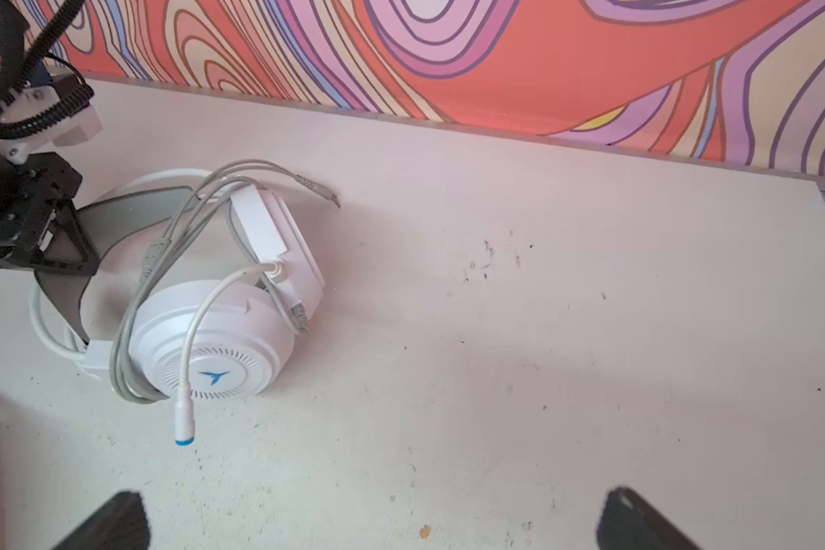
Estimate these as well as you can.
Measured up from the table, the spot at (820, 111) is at forty-six millimetres.
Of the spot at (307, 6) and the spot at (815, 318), the spot at (815, 318) is lower.
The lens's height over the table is three hundred thirty-three millimetres.
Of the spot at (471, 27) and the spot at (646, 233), the spot at (471, 27) is higher.
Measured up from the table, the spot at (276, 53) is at forty millimetres.
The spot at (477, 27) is ninety-two millimetres above the table.
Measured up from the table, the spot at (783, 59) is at ninety-one millimetres.
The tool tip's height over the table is two hundred twenty-nine millimetres.
